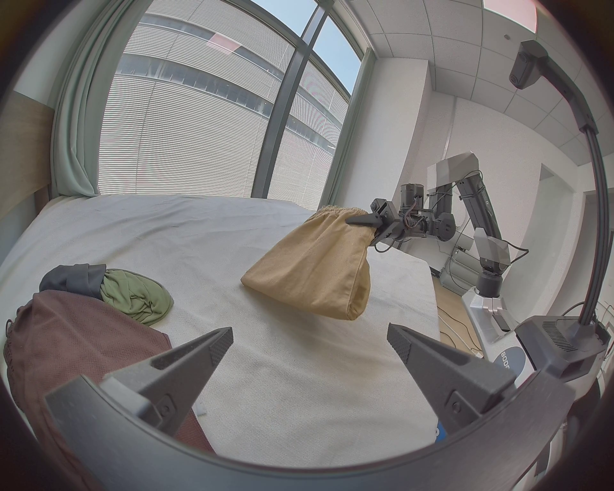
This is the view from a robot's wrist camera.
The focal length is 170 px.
farther from lens, the spot at x=335, y=323 or the spot at x=264, y=101:
The spot at x=264, y=101
farthest of the spot at x=252, y=291 and the spot at x=291, y=207:
The spot at x=291, y=207
lens-to-spot at x=418, y=250 distance:
2.383 meters
